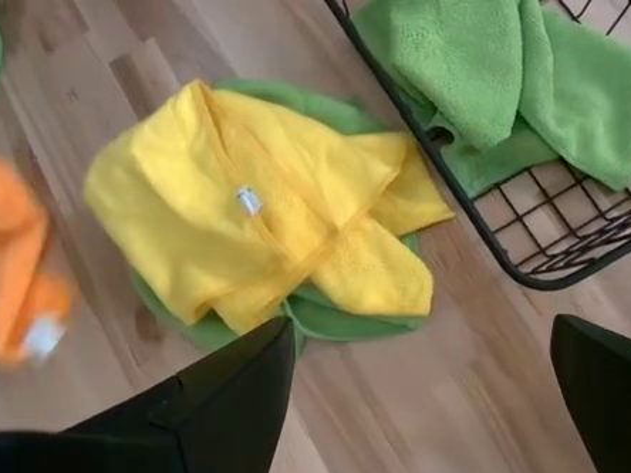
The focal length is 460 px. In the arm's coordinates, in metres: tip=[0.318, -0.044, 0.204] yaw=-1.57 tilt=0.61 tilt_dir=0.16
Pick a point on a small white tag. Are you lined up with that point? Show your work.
Small white tag: at (249, 198)
Going straight down, the gripper lands at: (432, 359)
Gap right in the image ≈ -0.108 m
Gap up in the image ≈ 0.094 m
Image right, in the arm's axes = (cos(yaw), sin(yaw)) = (cos(-1.57), sin(-1.57)) = (0.001, -1.000)
Image up, in the arm's axes = (-sin(yaw), cos(yaw)) = (1.000, 0.001)
Move = gap right · image right + gap up · image up = -0.108 · (0.001, -1.000) + 0.094 · (1.000, 0.001) = (0.094, 0.108) m
Goal = tip + move = (0.318, -0.044) + (0.094, 0.108) = (0.412, 0.064) m
Length of the move = √(0.094² + 0.108²) = 0.143 m
Lined up (within 0.02 m)? 0.143 ≥ 0.02, so no
